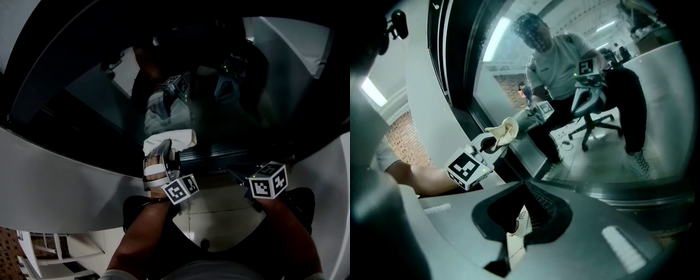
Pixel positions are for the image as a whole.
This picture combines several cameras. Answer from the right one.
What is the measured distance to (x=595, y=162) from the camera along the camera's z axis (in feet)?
1.709

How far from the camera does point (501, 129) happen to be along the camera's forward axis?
22.0cm

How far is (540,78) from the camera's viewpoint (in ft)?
1.766

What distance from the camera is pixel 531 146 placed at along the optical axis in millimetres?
754

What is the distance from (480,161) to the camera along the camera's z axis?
7.52 inches

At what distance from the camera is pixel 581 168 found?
22.67 inches

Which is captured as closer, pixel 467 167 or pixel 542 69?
pixel 467 167

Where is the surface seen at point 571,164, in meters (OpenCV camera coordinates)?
(0.423, 0.214, 0.683)

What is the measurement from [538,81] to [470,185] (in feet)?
2.400

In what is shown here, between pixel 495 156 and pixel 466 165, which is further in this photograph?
pixel 495 156

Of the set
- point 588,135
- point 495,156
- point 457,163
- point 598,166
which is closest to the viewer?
point 457,163

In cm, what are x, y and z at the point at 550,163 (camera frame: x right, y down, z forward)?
(25.4, 22.7, 78.6)

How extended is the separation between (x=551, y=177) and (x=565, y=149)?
410mm

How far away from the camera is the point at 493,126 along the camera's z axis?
22.83 inches

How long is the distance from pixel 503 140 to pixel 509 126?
49 mm

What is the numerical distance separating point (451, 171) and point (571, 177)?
705 millimetres

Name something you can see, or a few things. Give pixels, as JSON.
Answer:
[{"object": "swivel chair", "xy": [591, 109]}]

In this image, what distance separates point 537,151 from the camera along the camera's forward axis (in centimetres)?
78.9
